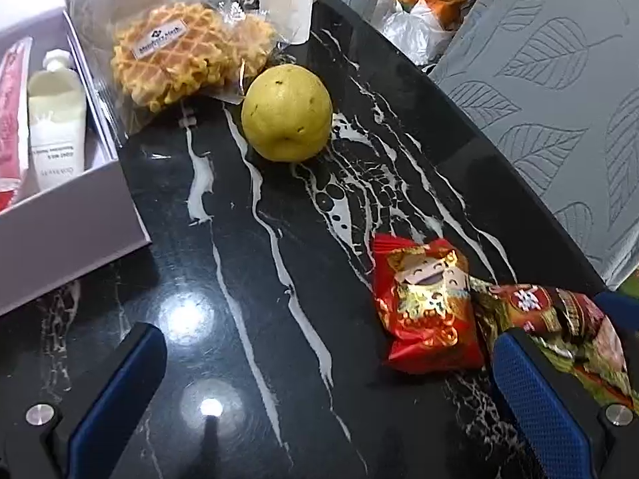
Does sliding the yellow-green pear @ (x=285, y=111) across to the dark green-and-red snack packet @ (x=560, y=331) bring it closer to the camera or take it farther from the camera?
closer
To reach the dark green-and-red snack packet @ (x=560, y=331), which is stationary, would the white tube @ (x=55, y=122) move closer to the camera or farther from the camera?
closer
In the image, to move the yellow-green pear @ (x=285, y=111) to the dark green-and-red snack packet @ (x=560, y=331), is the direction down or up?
down
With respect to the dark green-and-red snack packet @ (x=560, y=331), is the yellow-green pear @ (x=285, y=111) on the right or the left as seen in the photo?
left
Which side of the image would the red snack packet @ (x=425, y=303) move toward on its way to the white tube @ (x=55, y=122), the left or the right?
left
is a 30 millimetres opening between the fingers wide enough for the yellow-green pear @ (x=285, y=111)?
no
